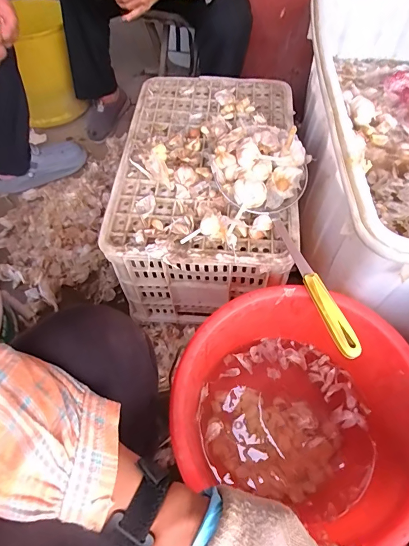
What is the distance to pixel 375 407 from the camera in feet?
2.009

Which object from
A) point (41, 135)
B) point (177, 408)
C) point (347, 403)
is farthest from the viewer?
point (41, 135)

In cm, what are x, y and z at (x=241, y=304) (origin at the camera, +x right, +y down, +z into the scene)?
(5.5, 4.8, 54.8)

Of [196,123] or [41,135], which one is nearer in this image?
[196,123]

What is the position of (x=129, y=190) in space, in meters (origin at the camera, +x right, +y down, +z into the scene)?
(-0.144, -0.158, 0.694)

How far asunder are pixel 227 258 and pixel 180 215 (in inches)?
4.96

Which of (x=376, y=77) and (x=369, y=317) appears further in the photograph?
(x=376, y=77)

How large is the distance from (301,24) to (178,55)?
1.495 ft

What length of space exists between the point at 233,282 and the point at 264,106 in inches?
16.41

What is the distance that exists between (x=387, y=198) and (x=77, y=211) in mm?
712

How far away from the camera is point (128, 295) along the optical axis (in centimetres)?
77.0

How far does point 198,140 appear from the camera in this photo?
2.450 feet

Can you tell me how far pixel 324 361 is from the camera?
0.672 metres

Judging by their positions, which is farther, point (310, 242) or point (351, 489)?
point (310, 242)

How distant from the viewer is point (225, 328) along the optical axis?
563 millimetres

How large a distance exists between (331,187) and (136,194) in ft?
1.168

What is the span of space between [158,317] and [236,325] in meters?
0.307

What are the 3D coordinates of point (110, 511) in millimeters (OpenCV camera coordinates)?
(-69, 173, 265)

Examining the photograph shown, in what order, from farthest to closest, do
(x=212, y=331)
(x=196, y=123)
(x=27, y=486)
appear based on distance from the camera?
(x=196, y=123), (x=212, y=331), (x=27, y=486)

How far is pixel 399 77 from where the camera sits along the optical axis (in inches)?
32.91

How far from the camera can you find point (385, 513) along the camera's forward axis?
0.462 m

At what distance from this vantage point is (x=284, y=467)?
64.0cm

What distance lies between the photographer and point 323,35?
34.37 inches
